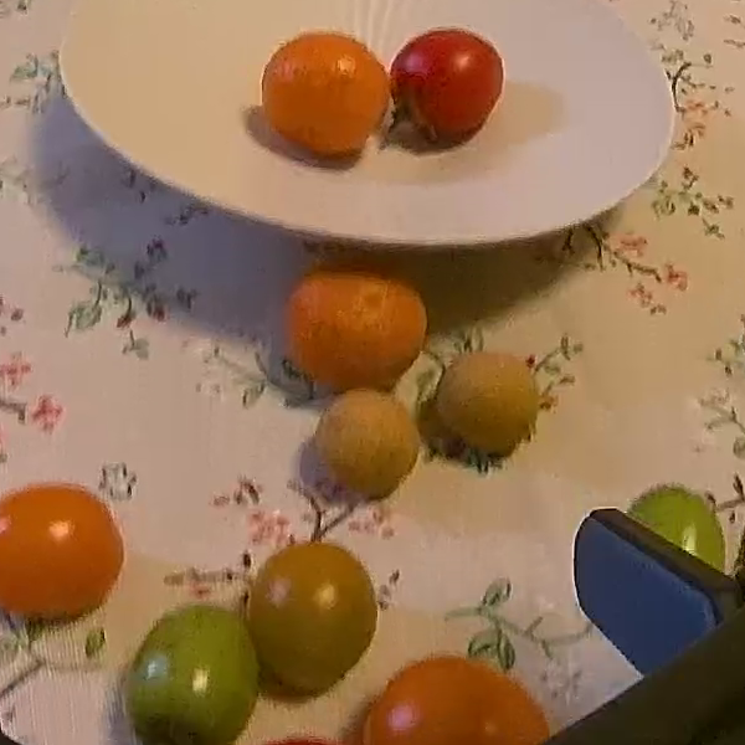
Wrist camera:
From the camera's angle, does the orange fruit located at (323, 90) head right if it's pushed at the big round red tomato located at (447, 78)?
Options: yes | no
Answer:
yes
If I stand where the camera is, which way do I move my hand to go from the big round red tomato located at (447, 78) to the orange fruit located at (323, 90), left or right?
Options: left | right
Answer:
left
